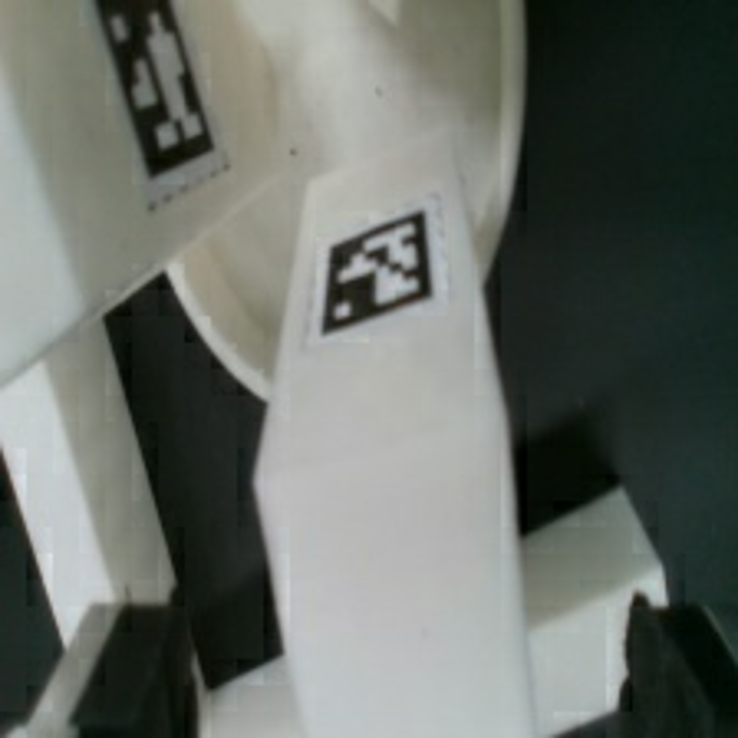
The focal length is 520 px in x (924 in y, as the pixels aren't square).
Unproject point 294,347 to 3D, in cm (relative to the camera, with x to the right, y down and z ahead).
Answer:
(-1.4, -0.2, 9.1)

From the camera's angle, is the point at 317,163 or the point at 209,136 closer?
the point at 209,136

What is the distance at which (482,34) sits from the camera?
0.143 meters

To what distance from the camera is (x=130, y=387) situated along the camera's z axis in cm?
17.9

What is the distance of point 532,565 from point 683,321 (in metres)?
0.062

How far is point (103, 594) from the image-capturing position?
0.156m

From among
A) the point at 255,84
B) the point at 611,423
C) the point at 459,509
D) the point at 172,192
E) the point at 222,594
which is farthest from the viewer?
the point at 222,594

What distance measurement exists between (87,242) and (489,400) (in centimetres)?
6.4

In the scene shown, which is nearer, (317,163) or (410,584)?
(410,584)

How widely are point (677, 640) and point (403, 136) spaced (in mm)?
105

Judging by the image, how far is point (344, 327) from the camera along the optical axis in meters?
0.090

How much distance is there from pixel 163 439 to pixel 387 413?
13.0 cm

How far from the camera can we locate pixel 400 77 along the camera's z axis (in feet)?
0.493

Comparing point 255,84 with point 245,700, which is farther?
point 245,700

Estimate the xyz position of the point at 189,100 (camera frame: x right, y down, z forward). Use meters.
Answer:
(-0.039, -0.031, 0.111)

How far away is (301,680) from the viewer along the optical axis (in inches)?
3.08

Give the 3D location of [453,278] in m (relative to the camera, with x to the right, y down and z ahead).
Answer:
(0.013, -0.008, 0.089)

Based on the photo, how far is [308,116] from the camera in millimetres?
154

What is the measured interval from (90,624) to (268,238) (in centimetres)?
9.8

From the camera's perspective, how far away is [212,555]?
0.610 ft

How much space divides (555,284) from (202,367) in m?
0.116

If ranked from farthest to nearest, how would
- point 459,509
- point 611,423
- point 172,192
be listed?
point 611,423 → point 172,192 → point 459,509

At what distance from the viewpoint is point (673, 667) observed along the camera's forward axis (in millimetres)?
73
